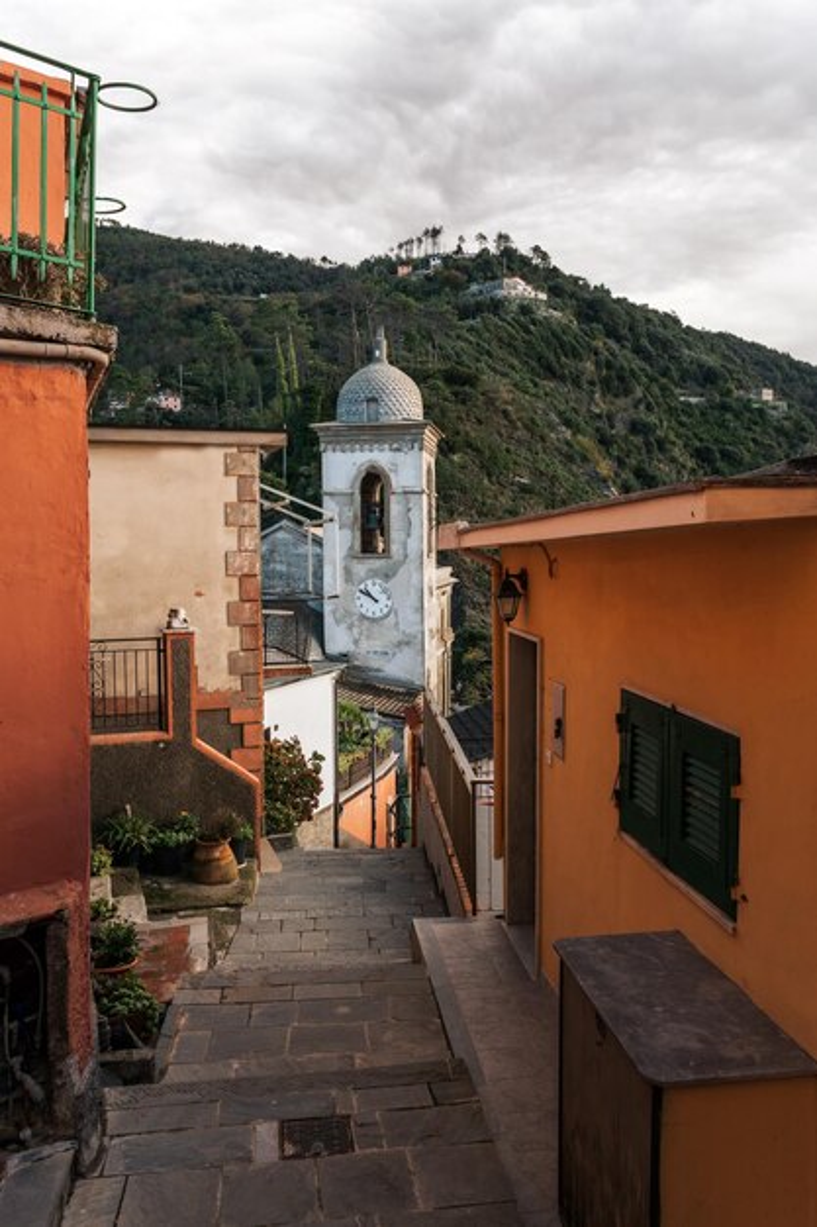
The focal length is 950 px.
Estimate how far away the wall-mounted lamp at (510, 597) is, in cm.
639.8
